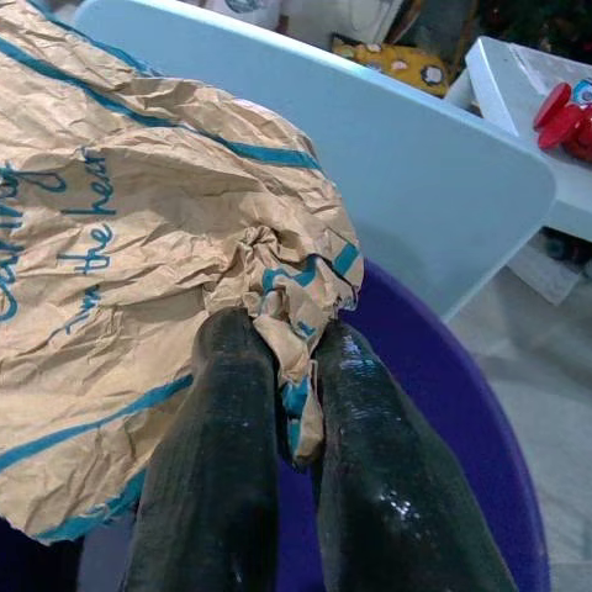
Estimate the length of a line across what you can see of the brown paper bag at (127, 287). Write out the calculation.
Actual size ≈ 11.3 cm
Edge pixels: (65, 538), (179, 79)
Size in the image = sqrt((179 - 65)^2 + (538 - 79)^2) = 473 px
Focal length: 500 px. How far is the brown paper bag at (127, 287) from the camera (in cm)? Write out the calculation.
Depth = focal length * actual size / size in the image = 500 * 11.3 / 473 = 11.9 cm
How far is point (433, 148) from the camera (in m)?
0.346
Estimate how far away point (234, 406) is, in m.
0.063
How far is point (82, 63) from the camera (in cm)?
13.8
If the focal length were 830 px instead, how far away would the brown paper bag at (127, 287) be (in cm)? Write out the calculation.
Depth = focal length * actual size / size in the image = 830 * 11.3 / 473 = 19.8 cm
